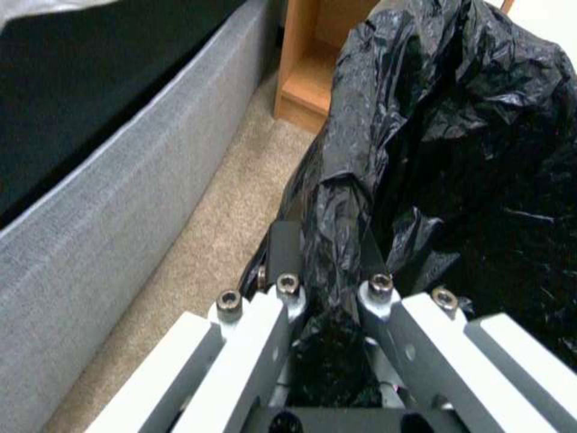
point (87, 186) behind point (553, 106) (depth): 153 mm
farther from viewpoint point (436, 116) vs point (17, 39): Point (17, 39)
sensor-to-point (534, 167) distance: 173 mm
